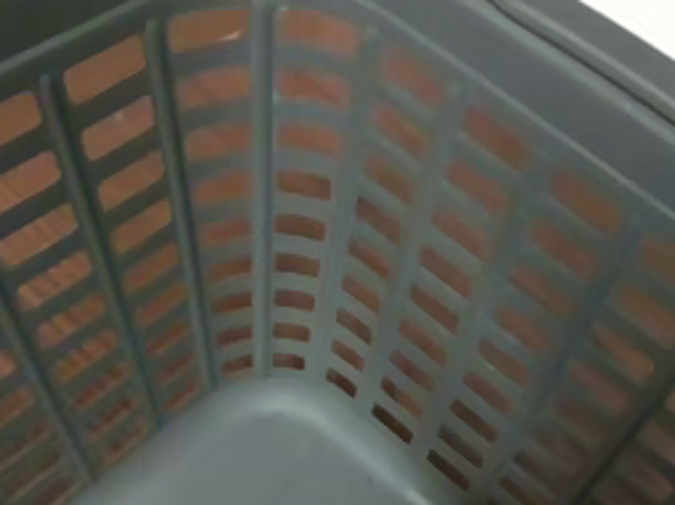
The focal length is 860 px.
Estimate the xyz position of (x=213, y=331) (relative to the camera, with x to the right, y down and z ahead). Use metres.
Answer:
(-0.051, 0.035, 0.380)

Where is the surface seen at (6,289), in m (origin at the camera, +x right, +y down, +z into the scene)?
(-0.097, 0.012, 0.276)

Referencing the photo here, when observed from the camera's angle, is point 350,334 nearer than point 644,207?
No

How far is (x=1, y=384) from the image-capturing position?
307 mm

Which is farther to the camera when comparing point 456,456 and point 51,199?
point 456,456

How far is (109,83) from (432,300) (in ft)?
0.410

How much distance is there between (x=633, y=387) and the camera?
0.820 ft

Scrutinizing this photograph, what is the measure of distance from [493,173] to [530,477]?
13.6 cm

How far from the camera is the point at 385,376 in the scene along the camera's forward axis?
14.08 inches

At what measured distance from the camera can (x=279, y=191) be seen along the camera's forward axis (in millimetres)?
319

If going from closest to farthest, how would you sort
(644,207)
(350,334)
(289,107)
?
(644,207), (289,107), (350,334)

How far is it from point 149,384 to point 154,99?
146mm

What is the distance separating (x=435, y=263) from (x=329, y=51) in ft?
0.264

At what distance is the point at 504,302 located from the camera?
0.276m

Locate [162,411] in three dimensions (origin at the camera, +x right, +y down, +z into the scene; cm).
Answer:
(-7.6, 7.1, 39.5)

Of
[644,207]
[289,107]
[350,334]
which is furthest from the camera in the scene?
[350,334]

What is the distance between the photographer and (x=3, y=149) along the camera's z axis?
0.793ft

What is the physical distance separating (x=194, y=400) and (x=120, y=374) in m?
0.062

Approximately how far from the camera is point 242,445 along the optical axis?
41.0 centimetres

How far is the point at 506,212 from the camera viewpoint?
0.250 m

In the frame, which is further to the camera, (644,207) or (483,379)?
(483,379)

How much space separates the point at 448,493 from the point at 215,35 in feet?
0.722

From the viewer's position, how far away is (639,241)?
21.7 centimetres
